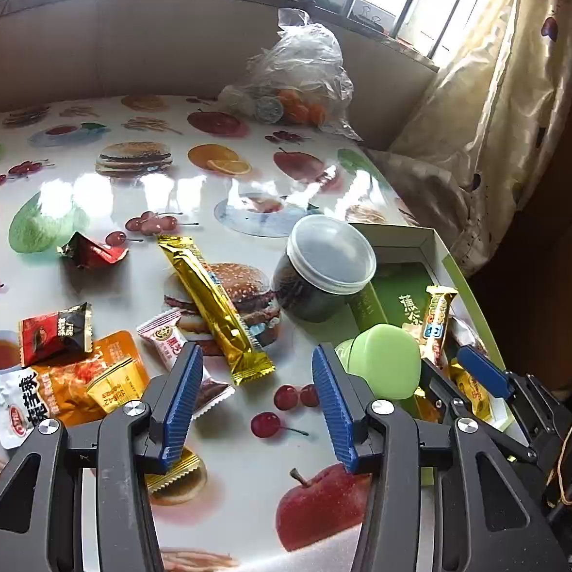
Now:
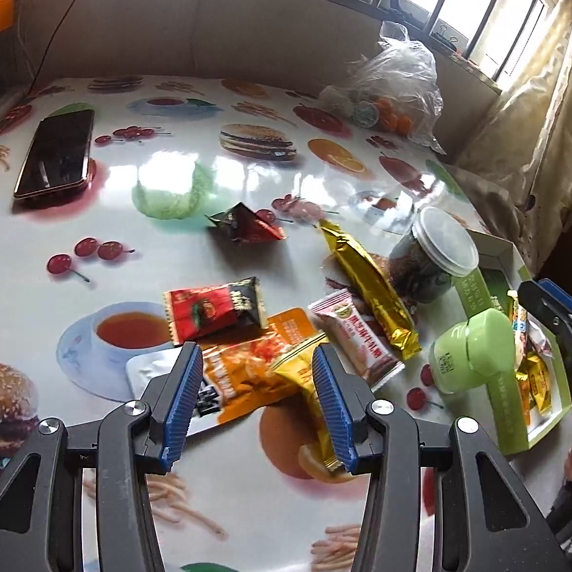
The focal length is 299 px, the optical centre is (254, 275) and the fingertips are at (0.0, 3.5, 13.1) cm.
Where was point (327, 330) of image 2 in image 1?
[150, 352]
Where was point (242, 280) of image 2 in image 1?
[72, 307]
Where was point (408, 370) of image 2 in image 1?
[252, 393]
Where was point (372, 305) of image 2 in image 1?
[209, 323]
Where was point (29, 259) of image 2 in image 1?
out of view
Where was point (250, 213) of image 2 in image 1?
[86, 240]
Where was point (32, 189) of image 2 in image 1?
out of view
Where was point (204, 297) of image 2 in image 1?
[41, 324]
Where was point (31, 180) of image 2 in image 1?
out of view
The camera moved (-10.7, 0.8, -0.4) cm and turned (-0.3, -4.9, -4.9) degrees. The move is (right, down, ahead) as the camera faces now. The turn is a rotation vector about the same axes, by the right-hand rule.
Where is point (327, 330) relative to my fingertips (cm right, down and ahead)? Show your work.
Match in image 1: (150, 352)
Lens distortion: small
With the camera's turn undone = (150, 352) rotated by (0.3, 4.9, 4.9) degrees = (172, 341)
Shift in x = 172 - 327 = -155 px
Pixels from centre = 172 - 254 = -82 px
Depth = (focal length * move right - pixels from centre * move ahead) / shift = (299 * (-10.7) - (-82) * (-0.4)) / (-155) = (-3199.3 - 32.8) / (-155) = -3232.1 / (-155) = 20.9 cm
Right of the camera: about 5.2 cm
Down from the camera: about 4.0 cm
From the fingertips = (right, down, depth) - fingertips = (5.2, 4.0, 20.9) - (0.0, 3.5, 13.1) = (5.2, 0.5, 7.8) cm
Between the fingers? no
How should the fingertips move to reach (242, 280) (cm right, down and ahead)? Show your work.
Match in image 1: (72, 307)
Lens distortion: too large to triangulate
Depth by eye: about 20.2 cm
Right of the camera = (x - centre x) * depth / focal length = (242 - 254) * 20.2 / 299 = -0.8 cm
Down from the camera = (y - centre y) * depth / focal length = (280 - 275) * 20.2 / 299 = 0.3 cm
From the fingertips = (right, down, depth) - fingertips = (-0.8, 0.3, 20.2) - (0.0, 3.5, 13.1) = (-0.8, -3.2, 7.1) cm
Between the fingers? no
